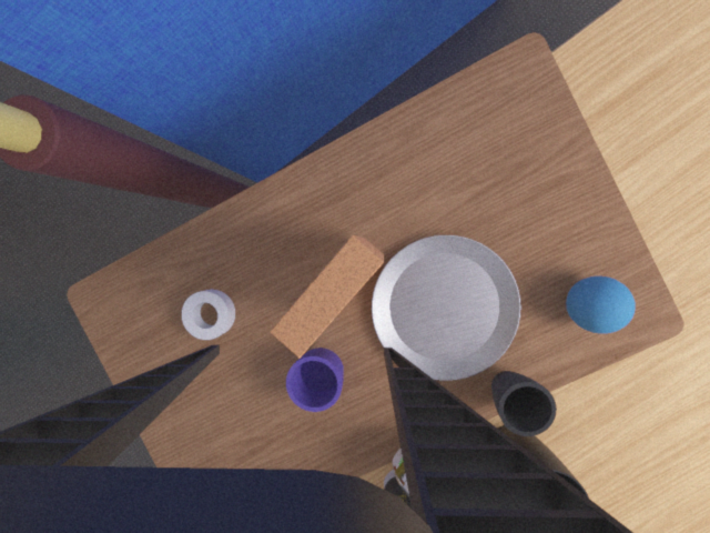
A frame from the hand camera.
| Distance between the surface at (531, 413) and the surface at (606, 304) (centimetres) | 13.8 cm |
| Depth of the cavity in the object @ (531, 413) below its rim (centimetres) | 6.0 cm |
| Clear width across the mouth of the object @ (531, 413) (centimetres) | 4.8 cm |
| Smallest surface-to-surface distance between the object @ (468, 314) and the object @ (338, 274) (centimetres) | 0.9 cm |
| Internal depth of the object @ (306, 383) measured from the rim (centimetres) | 3.9 cm |
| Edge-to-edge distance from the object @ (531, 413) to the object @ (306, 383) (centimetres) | 16.4 cm |
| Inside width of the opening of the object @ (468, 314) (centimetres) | 16.6 cm |
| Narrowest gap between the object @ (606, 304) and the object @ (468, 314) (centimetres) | 4.6 cm |
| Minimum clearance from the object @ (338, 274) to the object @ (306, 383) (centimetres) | 4.2 cm |
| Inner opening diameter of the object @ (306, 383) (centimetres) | 5.3 cm |
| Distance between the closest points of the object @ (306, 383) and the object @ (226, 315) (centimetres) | 9.3 cm |
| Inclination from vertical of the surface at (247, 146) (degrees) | 0° |
